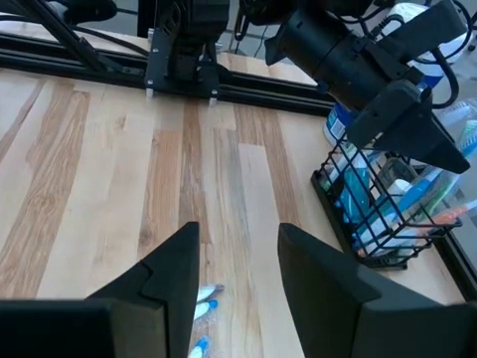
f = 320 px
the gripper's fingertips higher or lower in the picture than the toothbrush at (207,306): higher
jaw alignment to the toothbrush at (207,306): 12 millimeters left / 177 millimeters down
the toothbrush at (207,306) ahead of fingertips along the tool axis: 162 millimeters
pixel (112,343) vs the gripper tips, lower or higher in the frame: lower
